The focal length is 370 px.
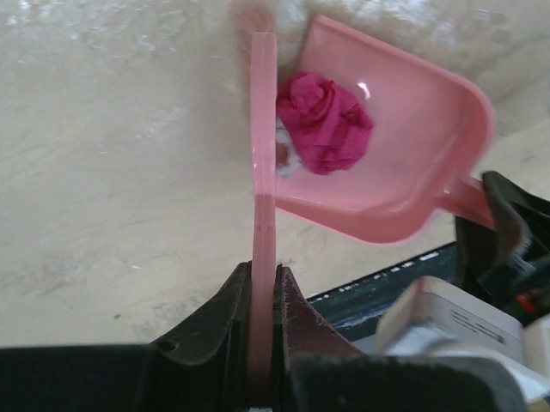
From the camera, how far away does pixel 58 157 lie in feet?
0.847

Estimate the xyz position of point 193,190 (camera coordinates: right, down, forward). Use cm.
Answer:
(-6.3, -1.2, 29.0)

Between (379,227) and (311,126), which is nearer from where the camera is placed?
(311,126)

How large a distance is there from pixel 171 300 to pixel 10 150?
0.200m

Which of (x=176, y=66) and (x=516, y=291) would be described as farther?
(x=176, y=66)

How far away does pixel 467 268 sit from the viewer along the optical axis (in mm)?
212

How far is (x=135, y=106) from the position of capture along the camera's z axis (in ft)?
0.789

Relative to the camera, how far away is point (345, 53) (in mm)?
229

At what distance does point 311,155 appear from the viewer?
0.251 m

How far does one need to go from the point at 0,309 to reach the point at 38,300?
0.039 metres

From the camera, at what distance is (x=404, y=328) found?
12.4cm

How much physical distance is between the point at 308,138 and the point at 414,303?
14.2 centimetres

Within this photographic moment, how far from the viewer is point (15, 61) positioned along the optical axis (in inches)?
8.45

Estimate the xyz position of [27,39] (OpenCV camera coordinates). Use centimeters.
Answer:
(-13.8, -9.3, 20.8)

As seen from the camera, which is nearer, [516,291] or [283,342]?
[283,342]

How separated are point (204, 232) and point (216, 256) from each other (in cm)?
3.3

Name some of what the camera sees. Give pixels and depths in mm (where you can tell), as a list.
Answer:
- table (70, 154): 258 mm
- dustpan (422, 146): 263 mm
- pink brush (263, 129)

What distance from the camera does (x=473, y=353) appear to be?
116 millimetres
